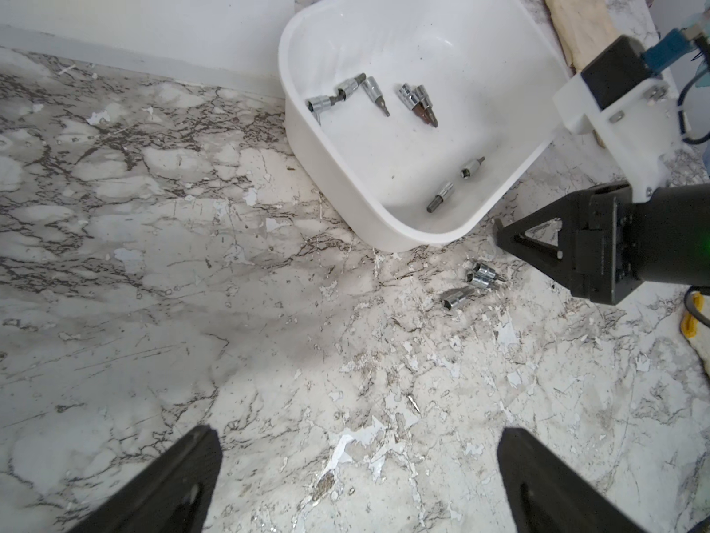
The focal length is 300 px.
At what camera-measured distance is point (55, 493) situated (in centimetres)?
14.9

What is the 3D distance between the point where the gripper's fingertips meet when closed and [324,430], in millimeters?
117

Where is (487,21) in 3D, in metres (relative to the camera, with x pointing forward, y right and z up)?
(0.271, 0.119, 0.206)

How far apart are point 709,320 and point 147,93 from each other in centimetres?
62.4

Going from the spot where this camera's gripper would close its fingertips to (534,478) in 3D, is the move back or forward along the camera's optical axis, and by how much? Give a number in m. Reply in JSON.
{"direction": "back", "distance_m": 0.020}

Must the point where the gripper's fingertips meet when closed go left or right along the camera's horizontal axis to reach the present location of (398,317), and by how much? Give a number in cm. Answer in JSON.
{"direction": "right", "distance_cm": 3.3}

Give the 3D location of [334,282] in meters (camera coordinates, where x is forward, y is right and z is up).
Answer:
(0.222, -0.015, -0.012)

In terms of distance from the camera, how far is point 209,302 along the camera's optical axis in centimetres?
19.1

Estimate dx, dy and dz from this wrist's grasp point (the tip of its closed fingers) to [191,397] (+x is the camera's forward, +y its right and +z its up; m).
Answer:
(0.083, -0.098, -0.021)

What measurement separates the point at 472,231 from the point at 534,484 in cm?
22.7

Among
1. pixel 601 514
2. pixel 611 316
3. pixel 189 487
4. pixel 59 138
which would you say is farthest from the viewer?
pixel 611 316

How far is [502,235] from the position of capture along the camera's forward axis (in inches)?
10.12

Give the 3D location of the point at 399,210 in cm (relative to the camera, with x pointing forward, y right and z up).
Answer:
(25.2, 3.8, 4.4)

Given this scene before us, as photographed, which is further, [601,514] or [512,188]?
[512,188]

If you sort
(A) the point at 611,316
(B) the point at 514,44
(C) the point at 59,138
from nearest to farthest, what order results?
(C) the point at 59,138
(B) the point at 514,44
(A) the point at 611,316

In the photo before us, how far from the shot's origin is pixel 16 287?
162 mm

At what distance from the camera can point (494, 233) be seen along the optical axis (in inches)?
11.29

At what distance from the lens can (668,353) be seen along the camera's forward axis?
1.101ft

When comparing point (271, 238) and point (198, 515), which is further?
point (271, 238)

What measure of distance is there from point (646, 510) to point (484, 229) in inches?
11.53

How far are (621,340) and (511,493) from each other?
12.99 inches

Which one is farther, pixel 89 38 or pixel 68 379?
pixel 89 38

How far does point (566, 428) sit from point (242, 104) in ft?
1.23

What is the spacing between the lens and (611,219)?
16.8cm

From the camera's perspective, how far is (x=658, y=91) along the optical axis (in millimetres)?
168

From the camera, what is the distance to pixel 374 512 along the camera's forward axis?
19.7 cm

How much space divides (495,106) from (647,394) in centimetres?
32.5
